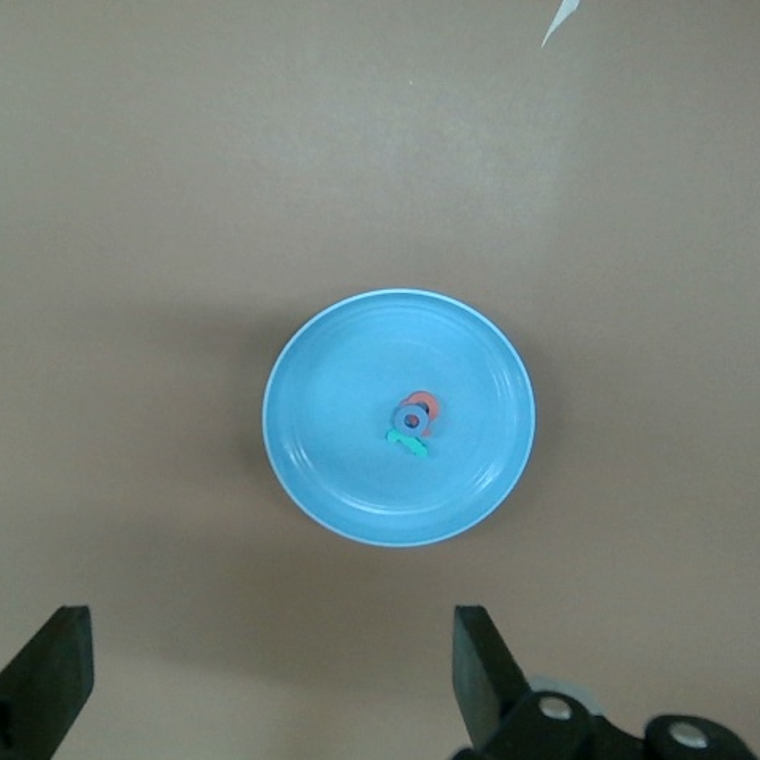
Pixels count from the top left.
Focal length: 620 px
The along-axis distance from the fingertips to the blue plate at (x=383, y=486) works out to 32 centimeters.
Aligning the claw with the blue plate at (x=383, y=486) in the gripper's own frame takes 6 centimeters to the right and 4 centimeters down.
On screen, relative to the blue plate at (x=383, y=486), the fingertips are lower.
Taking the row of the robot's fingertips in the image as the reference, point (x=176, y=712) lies below it.
